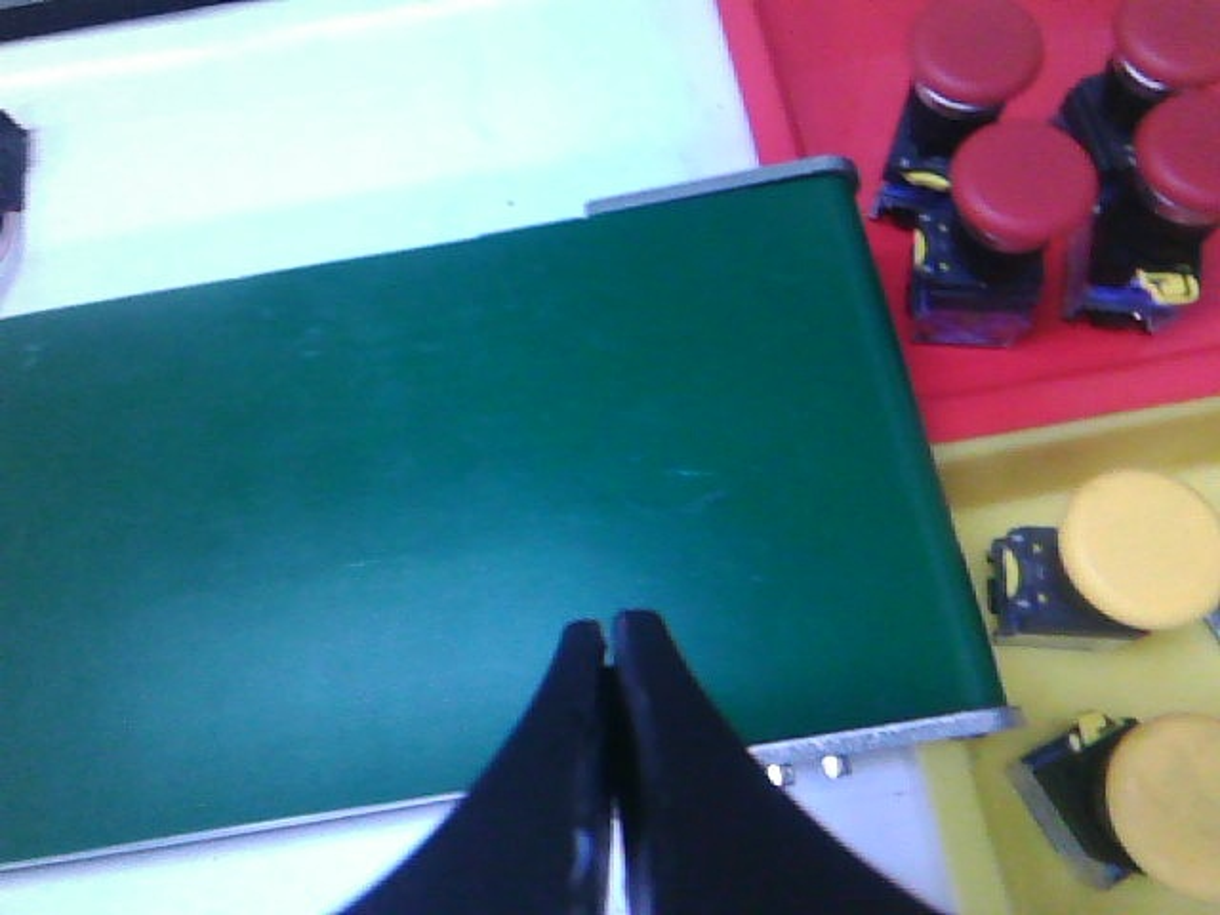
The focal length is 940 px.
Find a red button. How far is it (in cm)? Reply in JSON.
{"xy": [976, 48], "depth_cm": 27.1}
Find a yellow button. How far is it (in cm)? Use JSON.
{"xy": [1137, 532], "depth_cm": 22.2}
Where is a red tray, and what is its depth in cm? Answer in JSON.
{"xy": [820, 65], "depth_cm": 36.8}
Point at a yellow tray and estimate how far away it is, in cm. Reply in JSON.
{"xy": [1005, 481], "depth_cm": 29.3}
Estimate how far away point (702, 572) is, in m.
0.23
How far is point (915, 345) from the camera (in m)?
0.32
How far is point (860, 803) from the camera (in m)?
0.28
